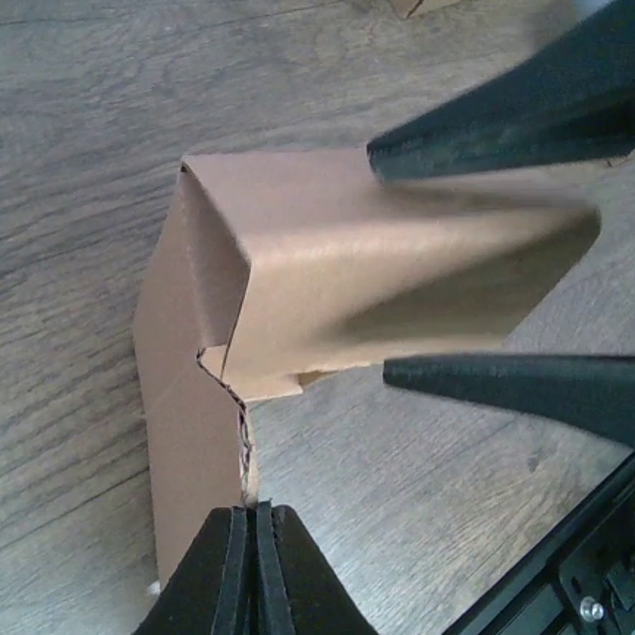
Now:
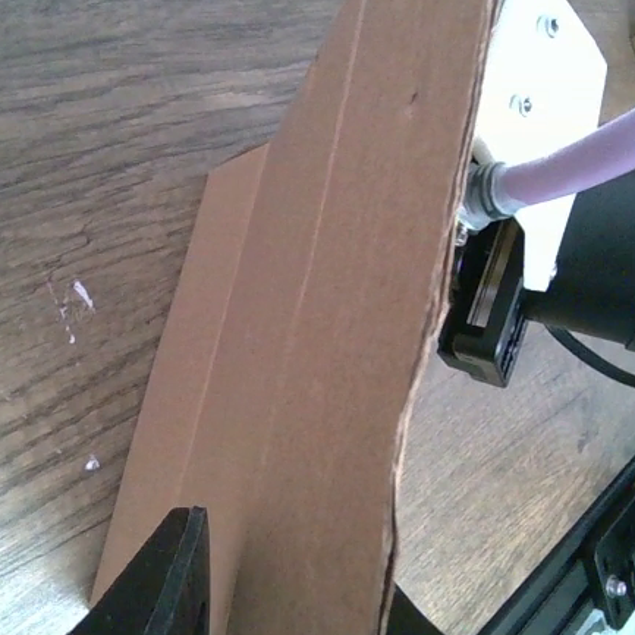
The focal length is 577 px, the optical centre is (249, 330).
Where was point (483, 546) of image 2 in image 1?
[411, 570]
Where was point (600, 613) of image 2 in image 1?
out of view
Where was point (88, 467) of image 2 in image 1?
out of view
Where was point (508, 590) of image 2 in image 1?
[451, 614]
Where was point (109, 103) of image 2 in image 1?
out of view
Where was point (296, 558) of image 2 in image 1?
moved
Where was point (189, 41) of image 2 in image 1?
[55, 171]
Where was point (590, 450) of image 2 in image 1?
[547, 468]
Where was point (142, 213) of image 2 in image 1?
[20, 307]
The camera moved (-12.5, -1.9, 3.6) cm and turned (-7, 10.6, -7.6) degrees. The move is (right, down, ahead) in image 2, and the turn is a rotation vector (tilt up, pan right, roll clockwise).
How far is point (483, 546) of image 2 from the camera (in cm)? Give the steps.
Match in image 1: (411, 570)
Lens distortion: small
Without the rotation = (411, 570) rotated by (7, -10.6, 7.6) degrees = (270, 496)
Parallax in x = 270 − 483 = -213 px
Pixels from centre = 270 − 249 = 21 px
Depth = (focal length × move right − pixels from centre × move ahead) ÷ parallax = (577 × (-12.5) − 21 × 3.6) ÷ (-213) = (-7212.5 − 75.6) ÷ (-213) = -7288.1 ÷ (-213) = 34.2 cm
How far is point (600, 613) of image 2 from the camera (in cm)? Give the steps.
Match in image 1: out of view, so can't triangulate
Estimated depth ≈ 39.6 cm
